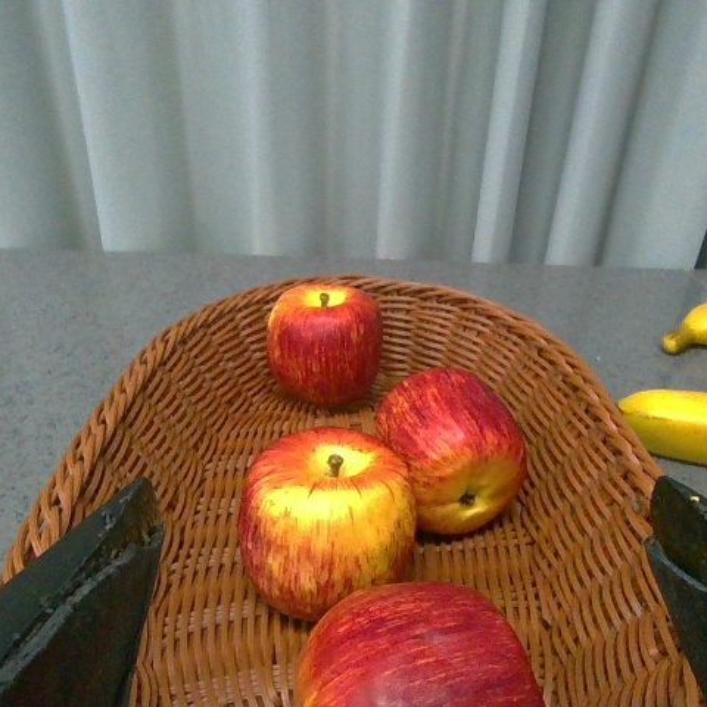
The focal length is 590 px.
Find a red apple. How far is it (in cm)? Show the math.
Position in the image: (419, 644)
Edge pixels: (305, 644), (520, 644)
Size in the image = 520 - 305 = 215 px
Actual size ~ 6.1 cm
Distance = focal length * actual size / size in the image = 590 * 6.1 / 215 = 16.7 cm
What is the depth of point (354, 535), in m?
0.205
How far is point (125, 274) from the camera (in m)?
0.583
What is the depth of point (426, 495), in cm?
25.7
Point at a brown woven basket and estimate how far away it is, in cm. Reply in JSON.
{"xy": [196, 405], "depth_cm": 33.0}
